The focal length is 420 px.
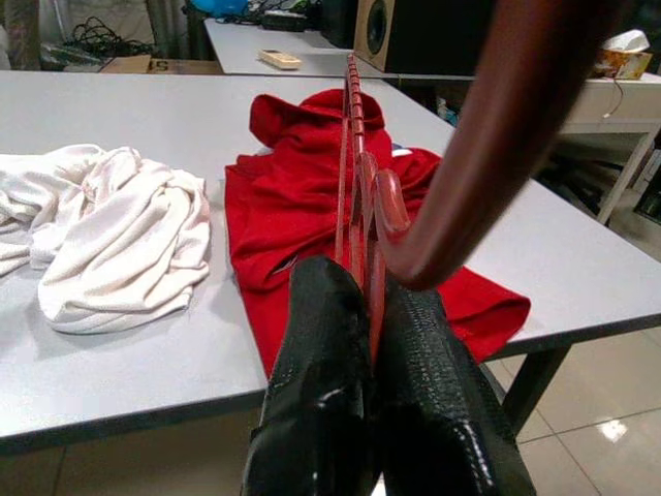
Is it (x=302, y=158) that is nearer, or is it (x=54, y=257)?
(x=54, y=257)

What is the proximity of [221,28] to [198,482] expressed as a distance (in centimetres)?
120.3

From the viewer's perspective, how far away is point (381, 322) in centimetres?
6.9

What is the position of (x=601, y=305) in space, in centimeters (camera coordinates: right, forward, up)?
(21.2, 32.6, -4.7)

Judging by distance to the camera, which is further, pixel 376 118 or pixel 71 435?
pixel 376 118

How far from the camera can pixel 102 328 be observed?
0.824 ft

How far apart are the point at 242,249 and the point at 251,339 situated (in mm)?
66

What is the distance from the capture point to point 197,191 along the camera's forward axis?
329 mm

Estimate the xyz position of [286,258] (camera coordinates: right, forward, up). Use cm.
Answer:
(-3.0, 30.5, -1.0)

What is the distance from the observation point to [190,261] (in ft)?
0.98

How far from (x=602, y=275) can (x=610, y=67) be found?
1.01 metres

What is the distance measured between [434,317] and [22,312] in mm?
280

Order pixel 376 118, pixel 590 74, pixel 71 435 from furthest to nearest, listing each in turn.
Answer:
pixel 376 118 → pixel 71 435 → pixel 590 74

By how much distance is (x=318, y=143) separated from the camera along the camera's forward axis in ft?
1.27

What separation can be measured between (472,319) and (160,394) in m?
0.20

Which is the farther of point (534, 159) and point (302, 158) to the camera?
point (302, 158)

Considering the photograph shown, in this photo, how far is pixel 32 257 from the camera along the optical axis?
285 millimetres

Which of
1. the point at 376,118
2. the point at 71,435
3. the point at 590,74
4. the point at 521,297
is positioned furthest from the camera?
the point at 376,118

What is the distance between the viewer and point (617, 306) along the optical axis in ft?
1.07

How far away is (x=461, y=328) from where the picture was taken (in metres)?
0.27

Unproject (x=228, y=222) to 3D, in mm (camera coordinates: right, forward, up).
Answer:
(-87, 368, 19)

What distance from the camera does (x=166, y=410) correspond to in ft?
0.73

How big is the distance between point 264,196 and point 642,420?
121.6 centimetres
